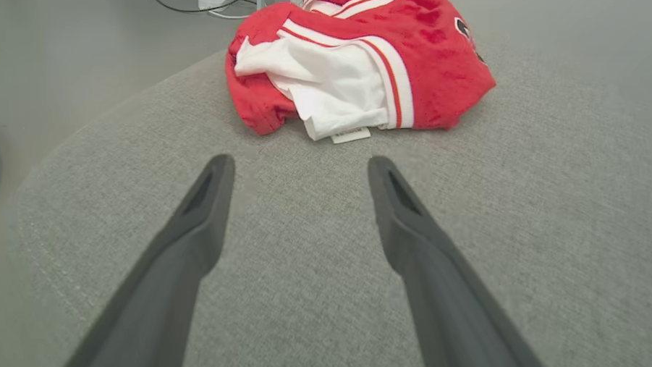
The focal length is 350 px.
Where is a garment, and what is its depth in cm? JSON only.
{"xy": [357, 60], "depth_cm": 23.0}
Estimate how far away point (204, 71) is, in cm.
29.0
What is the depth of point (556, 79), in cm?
31.3
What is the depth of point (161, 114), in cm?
24.5
